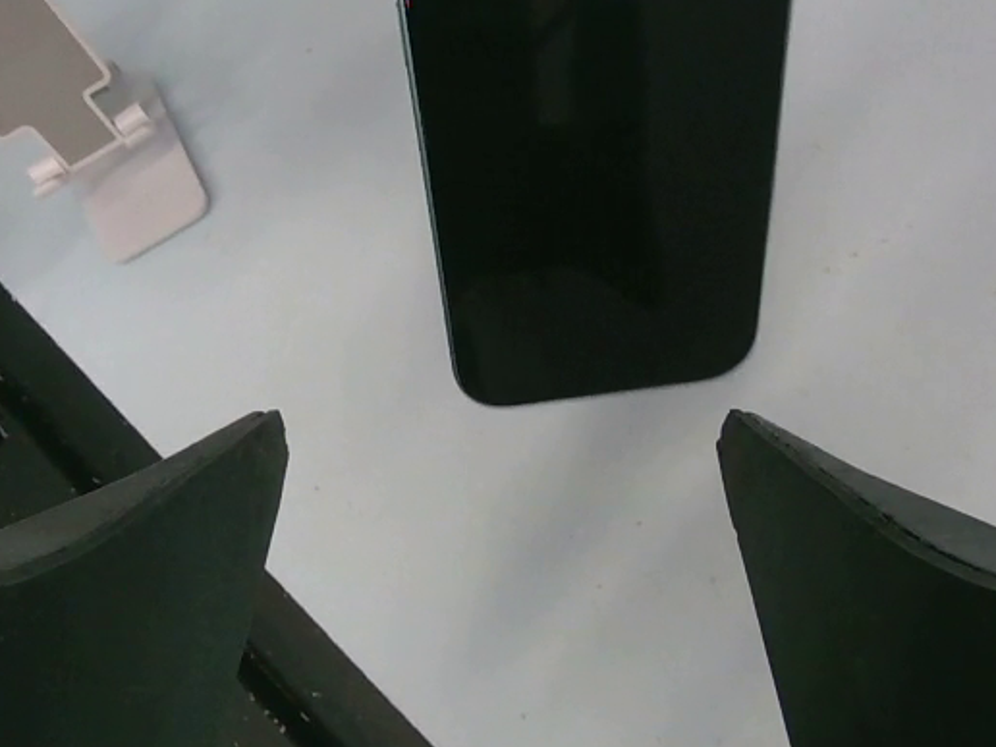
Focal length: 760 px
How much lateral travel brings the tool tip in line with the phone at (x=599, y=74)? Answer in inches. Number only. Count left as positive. -0.7
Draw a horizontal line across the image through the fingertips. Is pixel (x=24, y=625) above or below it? below
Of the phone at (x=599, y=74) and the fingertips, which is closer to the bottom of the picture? the fingertips
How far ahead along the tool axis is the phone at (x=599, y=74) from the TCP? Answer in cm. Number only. 4.7
